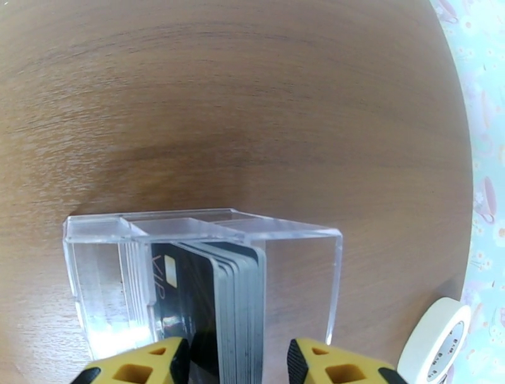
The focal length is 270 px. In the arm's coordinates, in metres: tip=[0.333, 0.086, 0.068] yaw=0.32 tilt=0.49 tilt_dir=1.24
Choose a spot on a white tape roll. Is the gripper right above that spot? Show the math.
White tape roll: at (433, 344)
Spot straight below the gripper: (252, 342)
Offset right in the image ≈ 0.199 m
Offset up in the image ≈ -0.093 m
Image right, in the arm's axes = (cos(yaw), sin(yaw)) = (cos(0.32), sin(0.32)) = (0.949, 0.315)
Image up, in the arm's axes = (-sin(yaw), cos(yaw)) = (-0.315, 0.949)
Move = offset right × image right + offset up × image up = 0.199 × (0.949, 0.315) + (-0.093) × (-0.315, 0.949) = (0.218, -0.026) m
Goal = tip + move = (0.333, 0.086) + (0.218, -0.026) = (0.551, 0.060) m
Length of the move = √(0.218² + (-0.026)²) = 0.220 m
Lined up (within 0.02 m)? 0.220 ≥ 0.02, so no
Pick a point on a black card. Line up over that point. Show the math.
Black card: at (185, 309)
Spot straight below the gripper: (252, 342)
Offset right in the image ≈ -0.023 m
Offset up in the image ≈ 0.012 m
Image right, in the arm's axes = (cos(yaw), sin(yaw)) = (cos(0.32), sin(0.32)) = (0.949, 0.315)
Image up, in the arm's axes = (-sin(yaw), cos(yaw)) = (-0.315, 0.949)
Move = offset right × image right + offset up × image up = -0.023 × (0.949, 0.315) + 0.012 × (-0.315, 0.949) = (-0.026, 0.004) m
Goal = tip + move = (0.333, 0.086) + (-0.026, 0.004) = (0.307, 0.090) m
Length of the move = √((-0.026)² + 0.004²) = 0.026 m
Lined up to begin with (within 0.02 m)? 0.026 ≥ 0.02, so no
